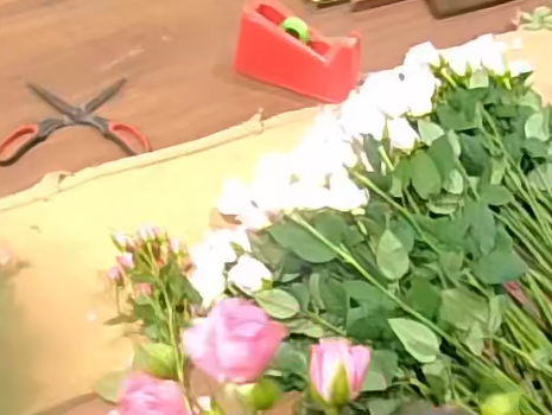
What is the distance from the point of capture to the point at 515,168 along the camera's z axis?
0.906 meters

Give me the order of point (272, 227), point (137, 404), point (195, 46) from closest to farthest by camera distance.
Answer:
1. point (137, 404)
2. point (272, 227)
3. point (195, 46)

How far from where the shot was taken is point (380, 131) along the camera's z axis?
83.9cm

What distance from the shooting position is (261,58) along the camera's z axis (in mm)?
1094

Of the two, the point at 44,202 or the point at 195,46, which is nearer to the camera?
the point at 44,202

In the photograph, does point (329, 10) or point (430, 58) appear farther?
point (329, 10)

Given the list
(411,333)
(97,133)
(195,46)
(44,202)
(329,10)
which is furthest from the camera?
(329,10)

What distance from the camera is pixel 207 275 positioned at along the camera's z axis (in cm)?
81.3

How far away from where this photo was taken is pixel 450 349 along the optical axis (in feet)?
2.282

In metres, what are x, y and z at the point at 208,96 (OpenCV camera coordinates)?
(-0.110, -0.180, 1.092)

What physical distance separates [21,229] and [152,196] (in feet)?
0.558

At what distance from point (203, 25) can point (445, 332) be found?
2.469 feet

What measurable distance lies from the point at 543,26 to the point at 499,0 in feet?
0.363

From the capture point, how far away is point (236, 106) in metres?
1.080

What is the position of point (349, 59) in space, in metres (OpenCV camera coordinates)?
(0.117, -0.234, 1.068)

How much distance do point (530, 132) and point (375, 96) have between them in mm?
220

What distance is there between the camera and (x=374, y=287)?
2.405 ft

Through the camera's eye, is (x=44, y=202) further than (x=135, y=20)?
No

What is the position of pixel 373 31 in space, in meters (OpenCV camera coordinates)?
(0.187, -0.339, 1.295)

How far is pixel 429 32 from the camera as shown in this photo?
130.6 centimetres

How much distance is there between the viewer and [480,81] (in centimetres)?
99.6

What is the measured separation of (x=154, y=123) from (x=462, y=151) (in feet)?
1.507

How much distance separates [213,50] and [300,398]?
66.5 centimetres
